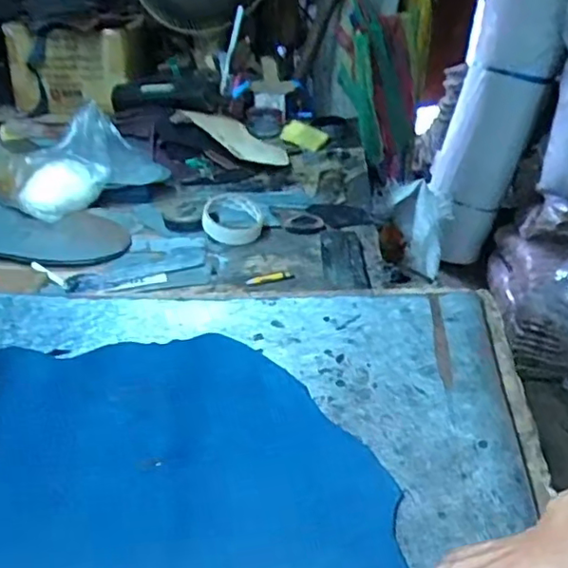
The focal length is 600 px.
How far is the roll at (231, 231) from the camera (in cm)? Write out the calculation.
Edges: (201, 220), (264, 220)
Physical size ≈ 9.1 cm
Size in the image = 264 - 201 = 63 px
Depth = focal length * physical size / size in the image = 600 * 9.1 / 63 = 86.7 cm
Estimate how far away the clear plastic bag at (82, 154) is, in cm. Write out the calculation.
Edges: (22, 212), (120, 133)
Physical size ≈ 20.2 cm
Size in the image = sqrt((120 - 22)^2 + (212 - 133)^2) = 126 px
Depth = focal length * physical size / size in the image = 600 * 20.2 / 126 = 96.2 cm
